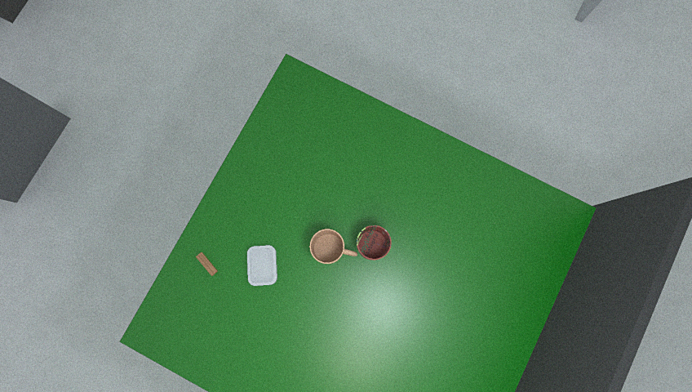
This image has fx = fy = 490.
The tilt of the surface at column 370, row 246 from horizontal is 0 deg.
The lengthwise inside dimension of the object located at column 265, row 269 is 82 mm.
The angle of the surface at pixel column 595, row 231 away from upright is 0 deg.
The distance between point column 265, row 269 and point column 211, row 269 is 133 mm.
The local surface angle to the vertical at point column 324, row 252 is 90 deg.
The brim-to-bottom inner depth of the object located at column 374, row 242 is 84 mm.
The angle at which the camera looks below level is 81 deg.
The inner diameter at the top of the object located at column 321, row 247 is 76 mm.
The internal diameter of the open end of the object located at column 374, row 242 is 76 mm.
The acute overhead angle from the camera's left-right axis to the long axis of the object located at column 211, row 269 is 48 deg.
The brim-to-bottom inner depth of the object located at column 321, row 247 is 83 mm.
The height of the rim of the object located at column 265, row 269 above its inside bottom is 8 mm.
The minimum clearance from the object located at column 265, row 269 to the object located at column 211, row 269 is 76 mm.
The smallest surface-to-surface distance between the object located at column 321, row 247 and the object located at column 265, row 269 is 92 mm.
